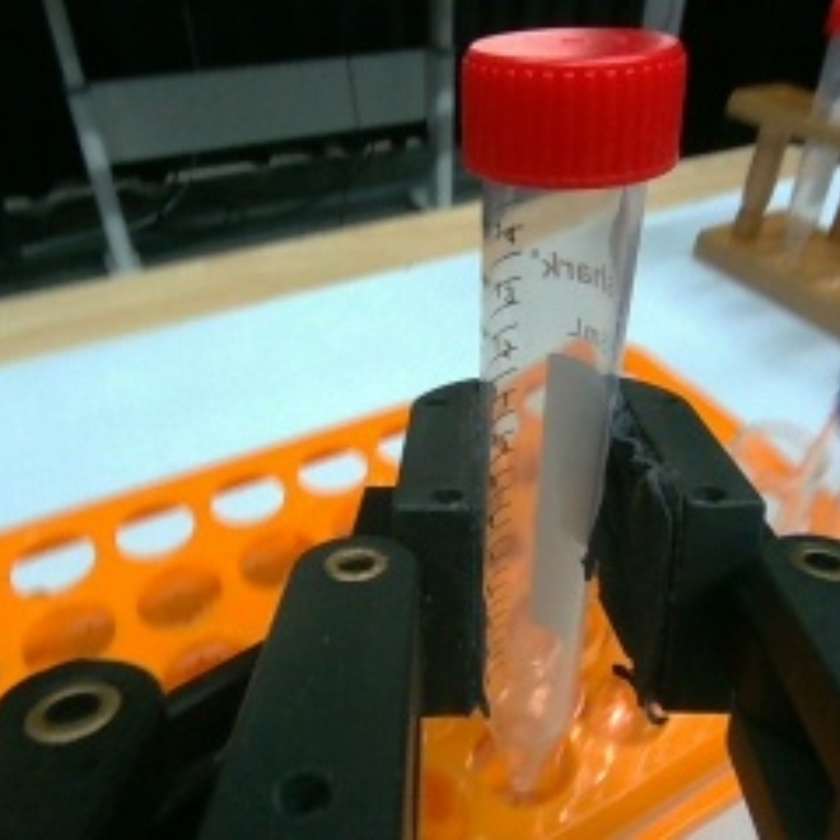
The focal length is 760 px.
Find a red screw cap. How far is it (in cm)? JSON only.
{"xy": [572, 92], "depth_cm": 5.7}
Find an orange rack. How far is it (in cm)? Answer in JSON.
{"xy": [141, 579], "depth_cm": 16.7}
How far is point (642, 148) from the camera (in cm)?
6.0
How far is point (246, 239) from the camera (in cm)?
176.2
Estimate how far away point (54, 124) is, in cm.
175.8
